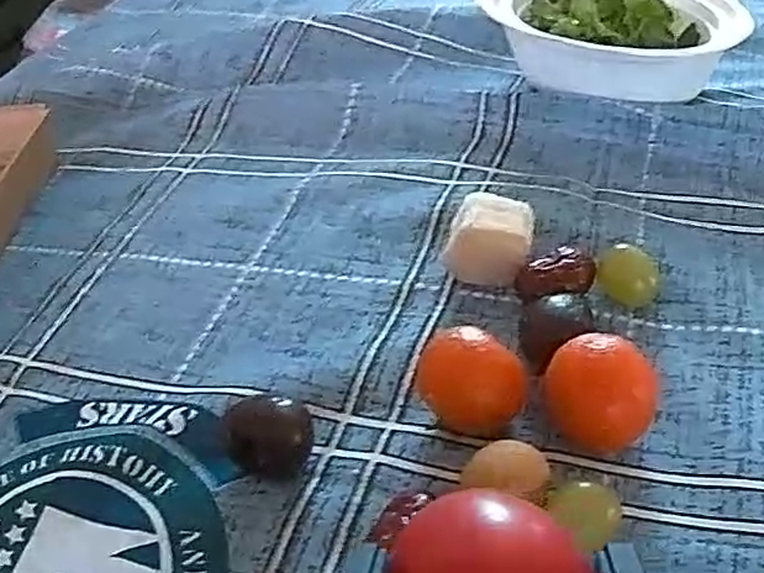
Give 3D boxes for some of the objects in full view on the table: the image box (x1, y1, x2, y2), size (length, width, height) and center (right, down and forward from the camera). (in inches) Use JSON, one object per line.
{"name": "dark purple grape", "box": [222, 394, 313, 479], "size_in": [1.0, 0.7, 0.7], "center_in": [-1.4, 1.8, 8.9]}

